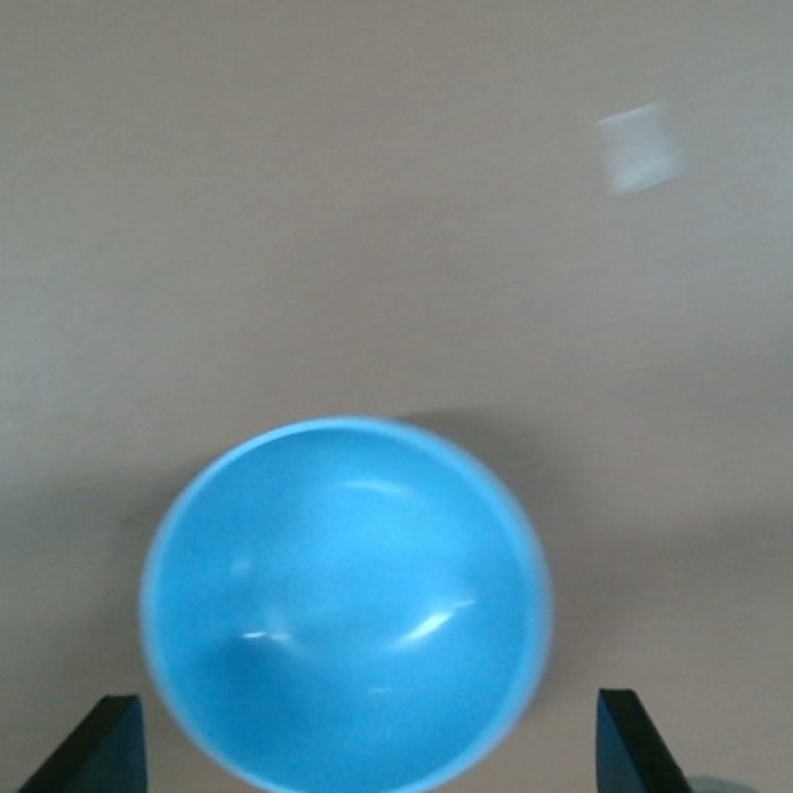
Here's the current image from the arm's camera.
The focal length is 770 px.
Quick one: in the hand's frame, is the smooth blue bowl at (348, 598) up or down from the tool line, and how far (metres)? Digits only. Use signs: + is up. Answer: -0.021
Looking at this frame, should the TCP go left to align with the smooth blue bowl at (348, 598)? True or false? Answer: true
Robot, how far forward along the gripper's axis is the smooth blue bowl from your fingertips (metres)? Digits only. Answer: 0.138
